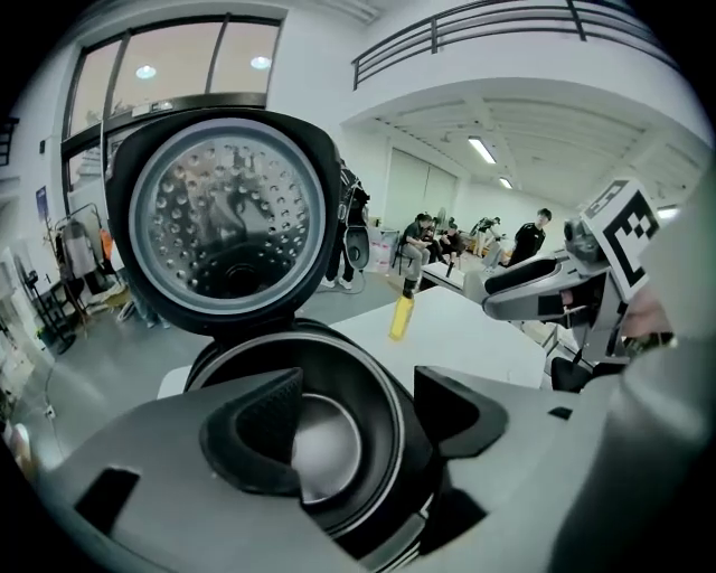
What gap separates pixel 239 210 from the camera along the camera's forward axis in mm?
156

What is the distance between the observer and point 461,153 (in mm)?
3138

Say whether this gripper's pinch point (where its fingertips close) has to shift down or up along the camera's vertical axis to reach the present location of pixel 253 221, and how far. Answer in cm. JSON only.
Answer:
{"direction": "up", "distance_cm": 13.0}

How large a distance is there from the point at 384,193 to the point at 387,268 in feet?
5.445

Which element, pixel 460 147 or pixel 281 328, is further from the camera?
pixel 460 147

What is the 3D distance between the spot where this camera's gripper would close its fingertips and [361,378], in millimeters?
127

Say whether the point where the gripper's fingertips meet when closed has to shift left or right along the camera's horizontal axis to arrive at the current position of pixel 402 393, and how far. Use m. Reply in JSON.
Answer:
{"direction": "right", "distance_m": 0.043}

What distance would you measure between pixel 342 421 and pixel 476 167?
612.8 centimetres

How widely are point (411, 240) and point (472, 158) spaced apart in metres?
2.977

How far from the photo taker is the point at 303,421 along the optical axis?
24.3 centimetres

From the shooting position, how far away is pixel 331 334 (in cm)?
25.2

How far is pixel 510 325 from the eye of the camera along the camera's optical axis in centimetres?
57.8

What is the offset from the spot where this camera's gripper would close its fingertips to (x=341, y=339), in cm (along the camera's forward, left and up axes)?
(13.1, 3.3, -2.5)

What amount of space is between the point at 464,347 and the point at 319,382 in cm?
45.9

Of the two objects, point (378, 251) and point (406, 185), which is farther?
point (406, 185)

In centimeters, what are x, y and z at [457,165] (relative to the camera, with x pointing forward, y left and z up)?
(412.0, -301.8, 374.0)

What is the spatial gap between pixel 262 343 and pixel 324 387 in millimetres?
136

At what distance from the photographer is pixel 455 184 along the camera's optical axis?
4.683 metres

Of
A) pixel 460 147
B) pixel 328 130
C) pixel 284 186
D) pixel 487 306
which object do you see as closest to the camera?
pixel 487 306

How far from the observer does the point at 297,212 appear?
196 millimetres

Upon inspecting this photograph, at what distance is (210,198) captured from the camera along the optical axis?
13.0 cm

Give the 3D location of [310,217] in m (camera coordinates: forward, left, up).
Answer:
(0.208, 0.064, 0.090)

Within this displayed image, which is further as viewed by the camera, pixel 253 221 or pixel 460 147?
pixel 460 147

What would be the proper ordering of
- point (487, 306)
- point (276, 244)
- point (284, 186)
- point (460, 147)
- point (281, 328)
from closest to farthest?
point (487, 306) → point (284, 186) → point (276, 244) → point (281, 328) → point (460, 147)

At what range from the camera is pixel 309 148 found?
0.151 meters

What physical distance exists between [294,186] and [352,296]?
1.947m

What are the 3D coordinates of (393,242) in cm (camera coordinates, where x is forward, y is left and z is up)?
(324.5, -67.7, 87.0)
